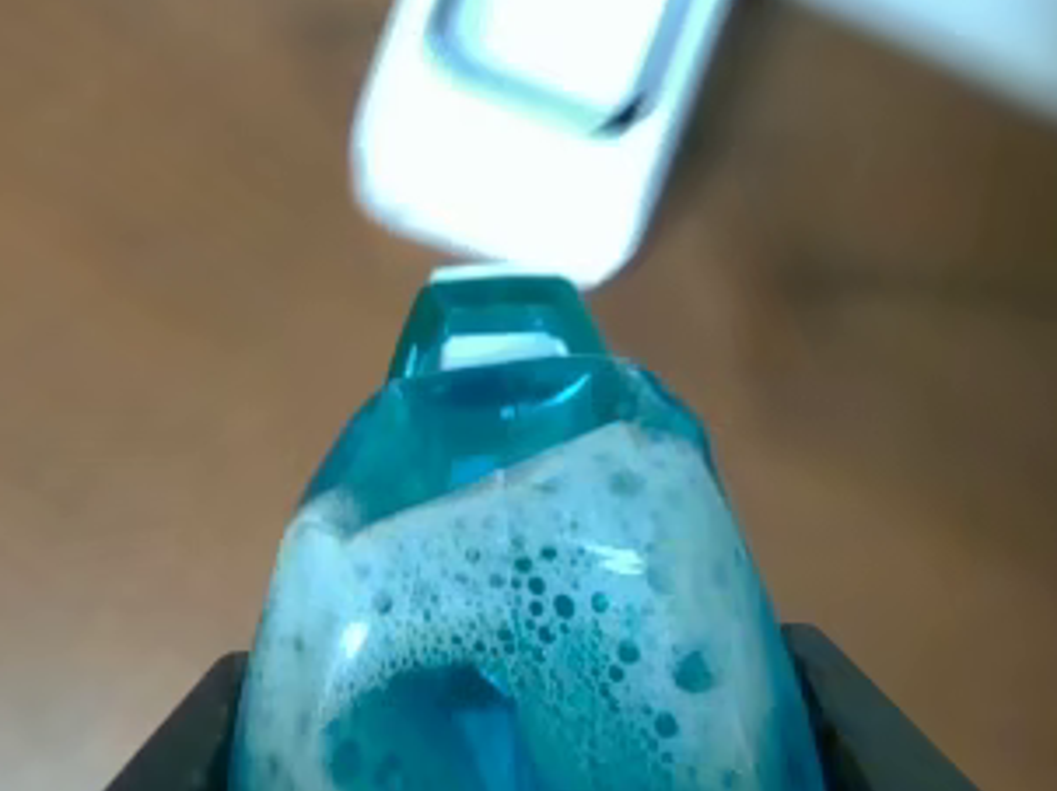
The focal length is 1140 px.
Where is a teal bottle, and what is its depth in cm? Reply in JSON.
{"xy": [526, 785], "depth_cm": 7.3}
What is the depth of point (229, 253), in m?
0.391
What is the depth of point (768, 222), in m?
0.395
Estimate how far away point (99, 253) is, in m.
0.390
